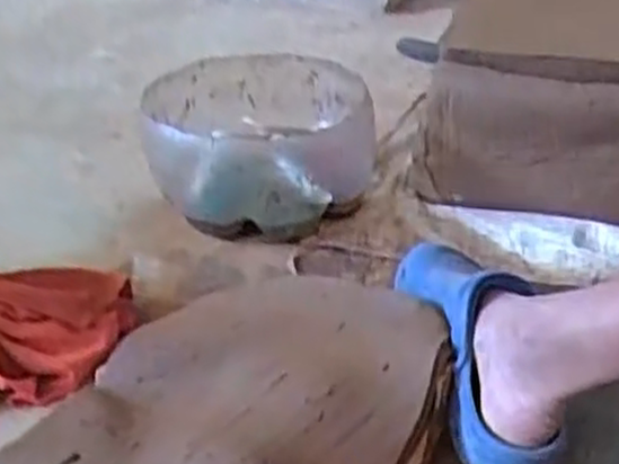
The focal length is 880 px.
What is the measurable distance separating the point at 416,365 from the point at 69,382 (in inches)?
12.29

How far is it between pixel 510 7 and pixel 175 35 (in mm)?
619

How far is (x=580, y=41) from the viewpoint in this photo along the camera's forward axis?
1.150 m

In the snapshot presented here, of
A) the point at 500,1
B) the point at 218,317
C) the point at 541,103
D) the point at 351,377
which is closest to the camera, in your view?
the point at 351,377

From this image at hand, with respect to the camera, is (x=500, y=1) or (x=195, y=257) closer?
(x=195, y=257)

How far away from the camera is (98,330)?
81.2 cm

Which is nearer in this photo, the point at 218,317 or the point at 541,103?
the point at 218,317

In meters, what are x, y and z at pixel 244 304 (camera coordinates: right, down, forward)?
(-0.054, 0.063, 0.766)

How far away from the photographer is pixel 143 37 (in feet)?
5.040

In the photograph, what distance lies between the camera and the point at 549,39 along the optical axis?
1.173 m

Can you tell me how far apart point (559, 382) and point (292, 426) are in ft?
0.656

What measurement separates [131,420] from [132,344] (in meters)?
0.090

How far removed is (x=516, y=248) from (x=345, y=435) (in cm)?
37.0

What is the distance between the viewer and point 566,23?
111.6 cm

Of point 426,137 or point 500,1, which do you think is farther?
point 500,1

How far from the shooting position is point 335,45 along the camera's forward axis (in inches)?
58.46

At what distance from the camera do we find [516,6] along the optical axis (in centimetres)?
112.9

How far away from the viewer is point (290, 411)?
0.661 metres

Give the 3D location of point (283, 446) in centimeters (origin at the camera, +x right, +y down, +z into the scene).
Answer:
(-1.8, 15.2, 62.2)

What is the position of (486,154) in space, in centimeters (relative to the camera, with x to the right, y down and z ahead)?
(19.3, -8.4, 94.9)

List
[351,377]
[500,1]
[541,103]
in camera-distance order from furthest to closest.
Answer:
[500,1] → [541,103] → [351,377]

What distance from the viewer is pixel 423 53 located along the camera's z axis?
1424 mm
